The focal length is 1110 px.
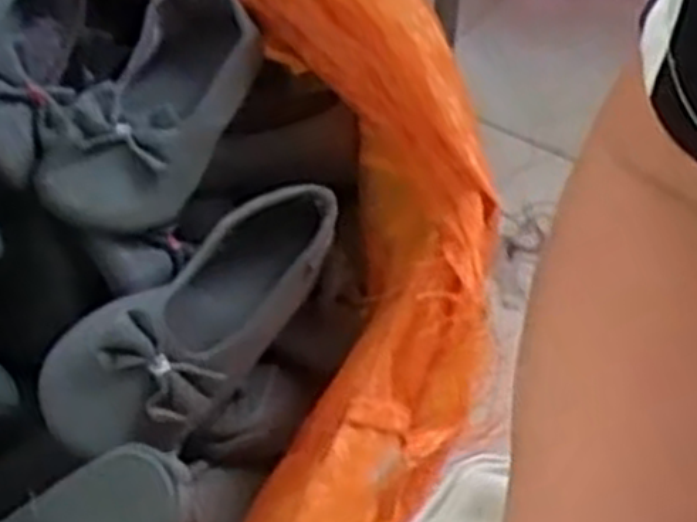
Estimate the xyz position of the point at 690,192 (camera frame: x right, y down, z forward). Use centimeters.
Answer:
(10.4, -2.1, 33.6)

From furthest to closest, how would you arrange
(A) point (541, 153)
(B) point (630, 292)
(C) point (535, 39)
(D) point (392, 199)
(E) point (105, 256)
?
(C) point (535, 39)
(A) point (541, 153)
(D) point (392, 199)
(E) point (105, 256)
(B) point (630, 292)

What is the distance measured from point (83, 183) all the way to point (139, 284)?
7.6 cm

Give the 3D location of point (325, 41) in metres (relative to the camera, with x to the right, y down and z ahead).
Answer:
(-0.016, -0.162, 0.828)

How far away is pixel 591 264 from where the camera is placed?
0.34m

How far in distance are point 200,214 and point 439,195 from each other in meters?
0.21

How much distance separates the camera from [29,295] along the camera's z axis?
0.74m

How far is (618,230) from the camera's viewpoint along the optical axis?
13.34 inches

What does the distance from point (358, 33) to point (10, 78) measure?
0.789 feet

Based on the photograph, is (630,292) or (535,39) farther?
(535,39)

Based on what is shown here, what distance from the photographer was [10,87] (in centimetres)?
74.9

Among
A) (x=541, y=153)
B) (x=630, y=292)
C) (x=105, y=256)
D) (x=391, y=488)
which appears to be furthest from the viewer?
(x=541, y=153)

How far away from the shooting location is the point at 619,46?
1347 millimetres

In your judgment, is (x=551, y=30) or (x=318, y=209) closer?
(x=318, y=209)

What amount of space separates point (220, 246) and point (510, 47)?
2.348 ft

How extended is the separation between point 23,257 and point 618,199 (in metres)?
0.49

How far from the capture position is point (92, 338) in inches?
25.77

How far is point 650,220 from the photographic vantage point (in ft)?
1.10

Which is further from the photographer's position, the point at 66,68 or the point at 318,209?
the point at 66,68

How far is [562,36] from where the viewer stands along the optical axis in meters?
1.36

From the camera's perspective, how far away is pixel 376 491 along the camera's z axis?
0.58m

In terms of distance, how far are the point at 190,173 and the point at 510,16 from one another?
0.70m

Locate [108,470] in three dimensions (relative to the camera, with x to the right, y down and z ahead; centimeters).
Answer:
(-13.5, 11.8, 62.2)
